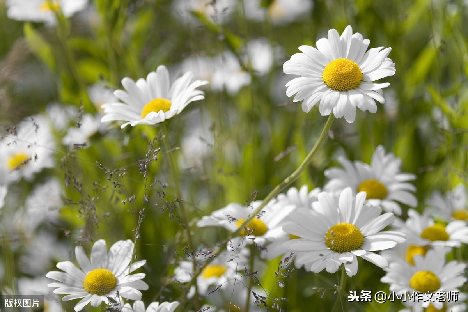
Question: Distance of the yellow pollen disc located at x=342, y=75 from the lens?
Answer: 28.3 cm, roughly.

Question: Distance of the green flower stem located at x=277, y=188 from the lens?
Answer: 29.4 cm, roughly.

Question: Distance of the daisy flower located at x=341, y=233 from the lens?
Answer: 28.8 cm, roughly.

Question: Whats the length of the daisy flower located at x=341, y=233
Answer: It's 4.8 cm long.

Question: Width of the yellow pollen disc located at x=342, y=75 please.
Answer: Looks like 1.6 cm.

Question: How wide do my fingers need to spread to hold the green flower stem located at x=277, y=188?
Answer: About 0.3 cm, judging by the image.

